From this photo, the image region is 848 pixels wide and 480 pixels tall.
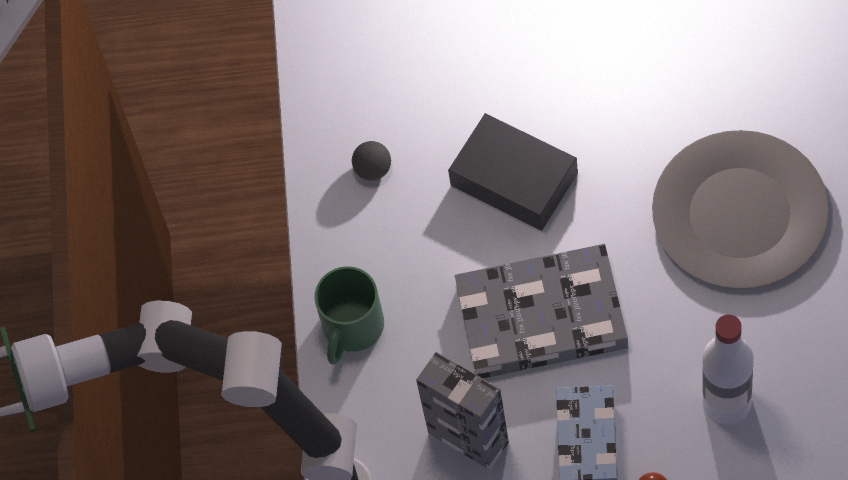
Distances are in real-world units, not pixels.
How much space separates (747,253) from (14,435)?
1295 mm

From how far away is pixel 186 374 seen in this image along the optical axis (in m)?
4.517

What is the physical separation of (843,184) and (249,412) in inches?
43.52

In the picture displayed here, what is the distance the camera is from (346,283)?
373.4cm

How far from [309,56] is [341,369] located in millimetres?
448

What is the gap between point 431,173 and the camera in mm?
3836

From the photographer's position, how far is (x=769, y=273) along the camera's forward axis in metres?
3.722

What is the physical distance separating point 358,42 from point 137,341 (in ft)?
2.099

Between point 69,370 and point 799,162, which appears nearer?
point 69,370

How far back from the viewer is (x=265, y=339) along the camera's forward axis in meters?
3.300

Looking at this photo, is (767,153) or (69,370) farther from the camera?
(767,153)

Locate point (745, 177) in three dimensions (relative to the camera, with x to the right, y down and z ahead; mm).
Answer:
(406, -79, 3792)

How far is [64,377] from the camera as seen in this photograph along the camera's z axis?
3.459 meters

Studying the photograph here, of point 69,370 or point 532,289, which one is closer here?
point 69,370

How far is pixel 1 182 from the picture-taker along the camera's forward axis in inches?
184.39

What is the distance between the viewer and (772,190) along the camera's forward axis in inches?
148.87

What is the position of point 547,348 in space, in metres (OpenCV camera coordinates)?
(0.152, 0.133, 3.684)
